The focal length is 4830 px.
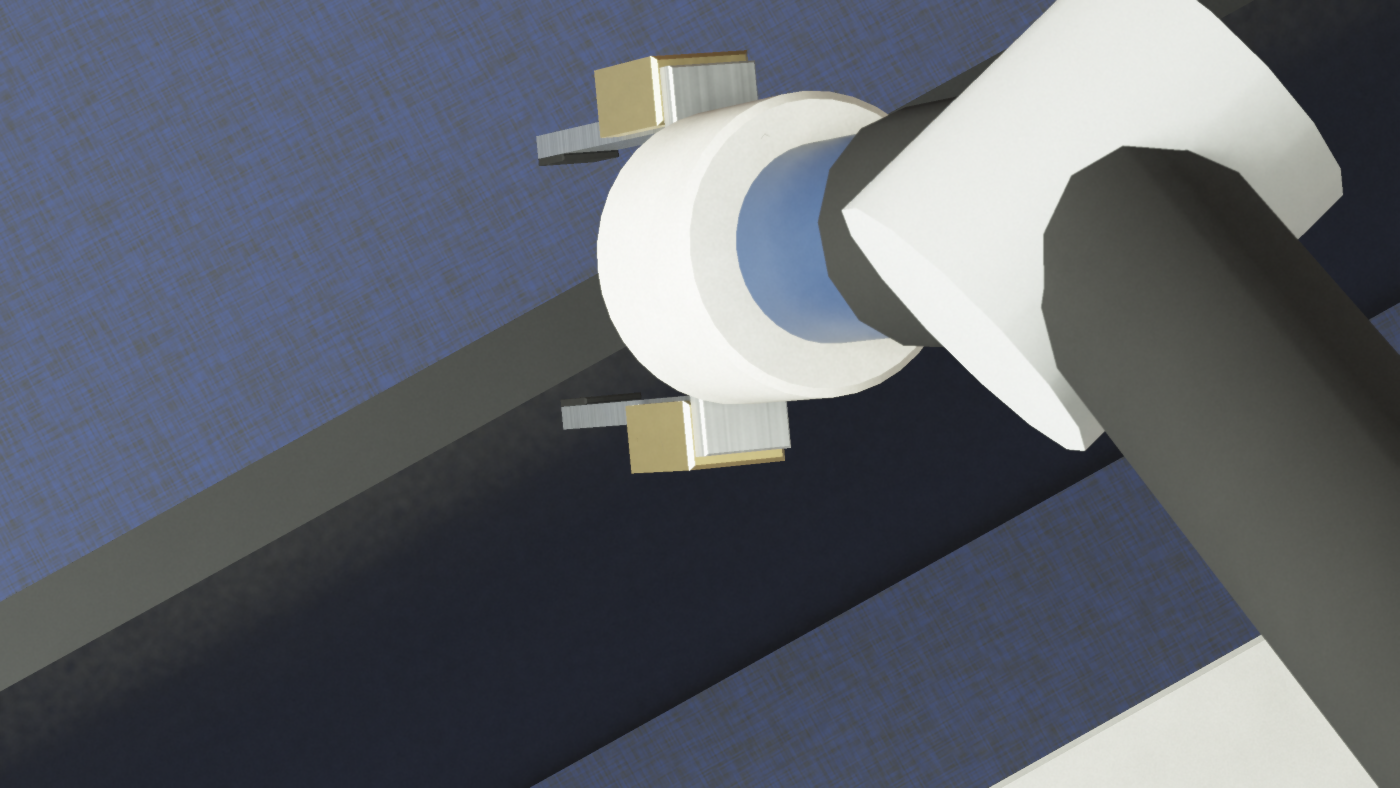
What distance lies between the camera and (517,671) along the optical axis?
1757 mm

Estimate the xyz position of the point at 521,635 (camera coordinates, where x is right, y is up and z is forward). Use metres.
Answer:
(-0.061, -0.083, 1.665)

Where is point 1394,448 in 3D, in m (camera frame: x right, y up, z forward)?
(0.114, -0.009, 0.795)

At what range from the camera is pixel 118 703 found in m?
1.333

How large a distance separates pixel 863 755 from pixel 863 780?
11 mm

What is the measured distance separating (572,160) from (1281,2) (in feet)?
0.762

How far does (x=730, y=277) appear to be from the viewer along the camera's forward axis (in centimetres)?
100.9

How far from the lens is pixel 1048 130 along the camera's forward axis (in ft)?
2.887

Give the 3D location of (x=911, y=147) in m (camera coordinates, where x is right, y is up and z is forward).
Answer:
(0.039, 0.046, 0.902)

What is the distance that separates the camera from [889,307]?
948mm

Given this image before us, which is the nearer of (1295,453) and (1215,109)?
(1295,453)

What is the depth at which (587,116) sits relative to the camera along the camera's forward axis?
2.252 metres

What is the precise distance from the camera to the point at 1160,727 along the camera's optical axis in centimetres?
147.4

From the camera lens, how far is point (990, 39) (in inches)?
88.83

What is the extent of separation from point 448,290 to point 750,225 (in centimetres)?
124.5

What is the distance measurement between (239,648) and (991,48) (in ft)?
3.171

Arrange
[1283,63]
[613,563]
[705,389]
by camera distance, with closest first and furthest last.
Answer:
[705,389] < [1283,63] < [613,563]

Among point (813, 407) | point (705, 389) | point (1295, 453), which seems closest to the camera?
point (1295, 453)

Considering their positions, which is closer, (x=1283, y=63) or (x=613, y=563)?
(x=1283, y=63)

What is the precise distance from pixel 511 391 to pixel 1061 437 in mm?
337

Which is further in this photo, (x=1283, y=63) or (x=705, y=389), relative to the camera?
(x=1283, y=63)

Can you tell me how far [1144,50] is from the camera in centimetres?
88.1

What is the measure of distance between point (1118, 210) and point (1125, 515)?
136.6cm
